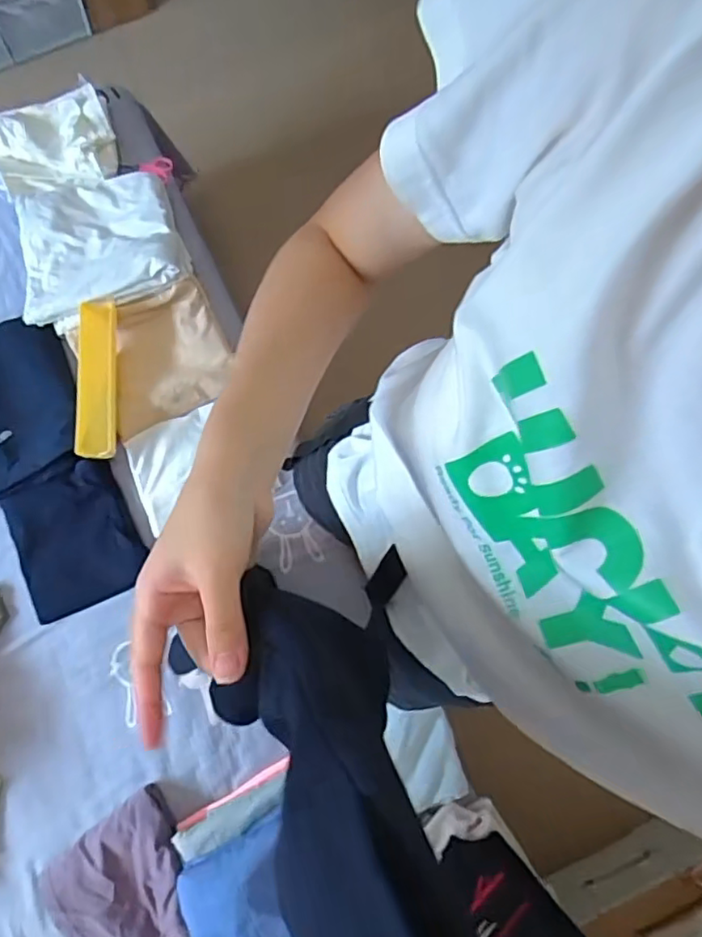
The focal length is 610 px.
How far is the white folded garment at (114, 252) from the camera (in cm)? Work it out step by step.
Opposite edges: (25, 289), (190, 256)
Actual size ≈ 29.0 cm
Apparent size = √((190 - 25)² + (289 - 256)²) = 168 px
Depth = focal length · actual size / apparent size = 610 · 29.0 / 168 = 105.3 cm
